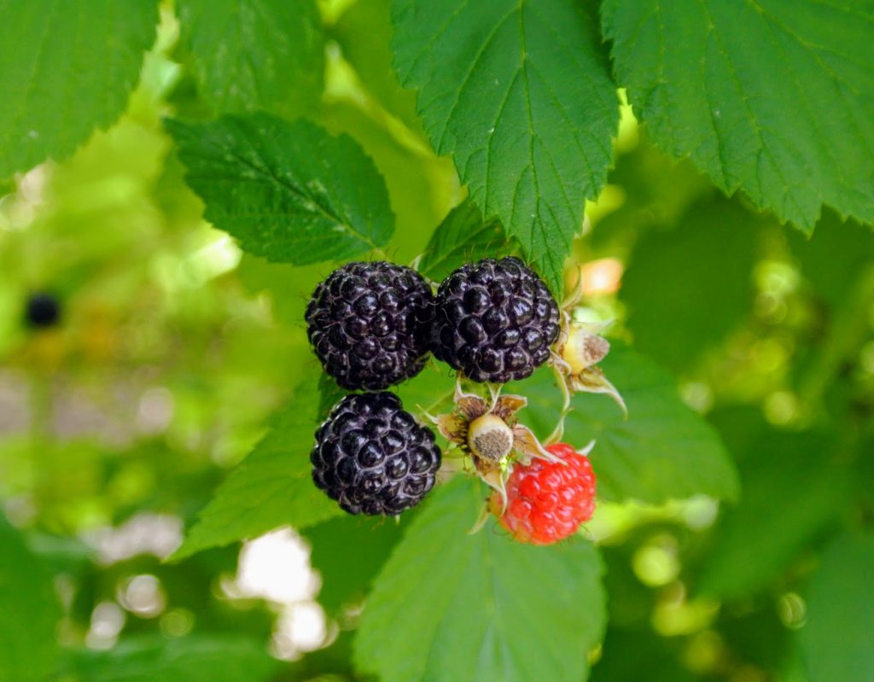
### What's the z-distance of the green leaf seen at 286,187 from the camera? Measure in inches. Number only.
6.0

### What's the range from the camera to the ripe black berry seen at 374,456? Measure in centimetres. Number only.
13.1

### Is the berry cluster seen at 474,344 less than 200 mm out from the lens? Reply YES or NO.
YES

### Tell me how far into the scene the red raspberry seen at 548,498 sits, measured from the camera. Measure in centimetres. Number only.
13.7

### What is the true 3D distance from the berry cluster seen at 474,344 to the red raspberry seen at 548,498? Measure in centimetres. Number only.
1.9

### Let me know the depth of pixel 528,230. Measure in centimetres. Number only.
13.1

